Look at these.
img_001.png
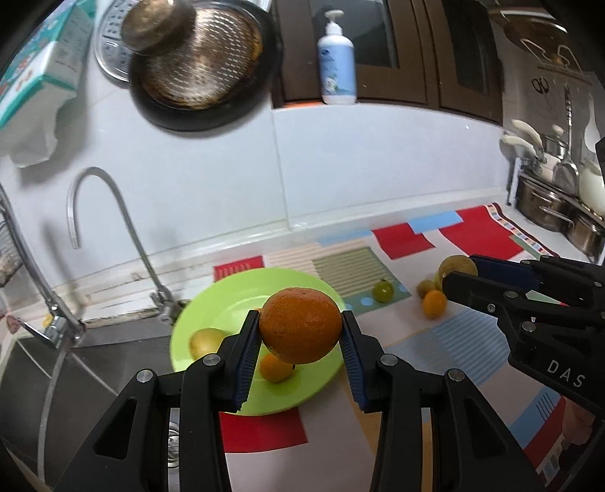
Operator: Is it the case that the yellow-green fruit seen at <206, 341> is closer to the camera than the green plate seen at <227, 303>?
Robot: Yes
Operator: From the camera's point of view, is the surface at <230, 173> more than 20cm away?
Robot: Yes
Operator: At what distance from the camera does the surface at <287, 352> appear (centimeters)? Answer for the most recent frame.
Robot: Roughly 9.9cm
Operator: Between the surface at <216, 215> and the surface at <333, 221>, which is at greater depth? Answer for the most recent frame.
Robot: The surface at <333, 221>
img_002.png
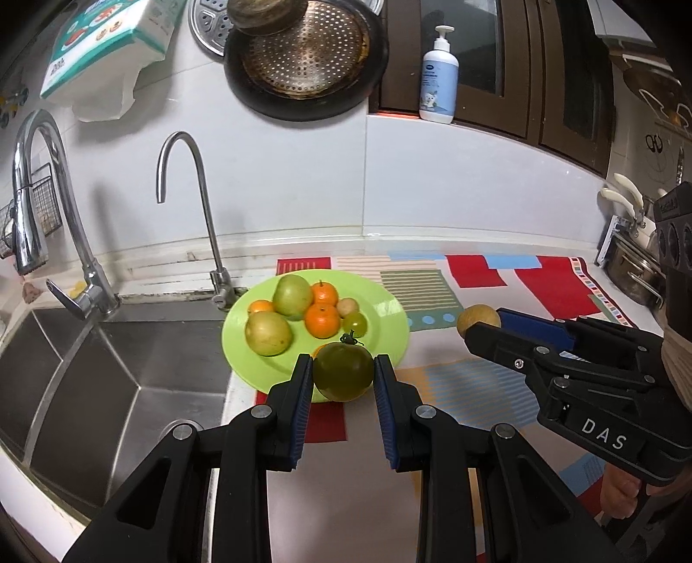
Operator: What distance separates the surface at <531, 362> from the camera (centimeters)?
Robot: Roughly 9.6cm
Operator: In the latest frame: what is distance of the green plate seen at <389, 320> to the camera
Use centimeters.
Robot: Roughly 31.4cm
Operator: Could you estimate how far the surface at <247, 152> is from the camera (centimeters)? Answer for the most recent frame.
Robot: Roughly 33.8cm
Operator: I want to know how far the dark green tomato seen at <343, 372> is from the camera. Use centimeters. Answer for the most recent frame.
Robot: Roughly 10.9cm
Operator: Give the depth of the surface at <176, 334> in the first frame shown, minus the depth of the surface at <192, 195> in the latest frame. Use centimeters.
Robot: -11.7cm
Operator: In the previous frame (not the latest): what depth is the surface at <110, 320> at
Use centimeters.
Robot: Roughly 31.9cm
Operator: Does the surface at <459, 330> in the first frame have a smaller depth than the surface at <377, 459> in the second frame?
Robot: No
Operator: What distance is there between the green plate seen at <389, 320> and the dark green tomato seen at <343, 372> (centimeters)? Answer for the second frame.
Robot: Roughly 21.3cm
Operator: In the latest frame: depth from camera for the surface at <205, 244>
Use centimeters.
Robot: Roughly 41.3cm
